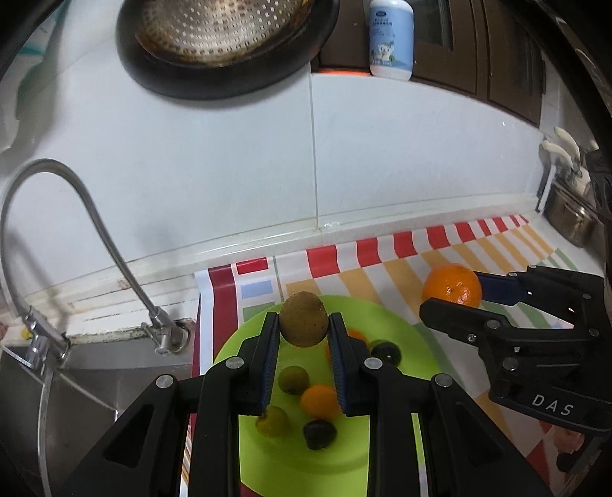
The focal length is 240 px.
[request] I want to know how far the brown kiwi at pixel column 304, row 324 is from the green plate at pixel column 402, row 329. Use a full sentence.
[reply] The distance from the brown kiwi at pixel column 304, row 324 to the green plate at pixel column 402, row 329 is 6.4 inches.
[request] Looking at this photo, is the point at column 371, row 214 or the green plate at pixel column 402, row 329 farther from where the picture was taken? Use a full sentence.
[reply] Of the point at column 371, row 214 and the green plate at pixel column 402, row 329, the more distant from the viewpoint is the point at column 371, row 214.
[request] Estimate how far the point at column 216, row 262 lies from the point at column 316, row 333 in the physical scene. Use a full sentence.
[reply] Measured point to point, the point at column 316, row 333 and the point at column 216, row 262 are 9.1 inches apart.
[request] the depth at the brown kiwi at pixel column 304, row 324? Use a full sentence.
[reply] The brown kiwi at pixel column 304, row 324 appears at a camera distance of 4.2 inches.
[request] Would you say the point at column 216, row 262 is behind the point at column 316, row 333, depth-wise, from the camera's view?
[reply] yes
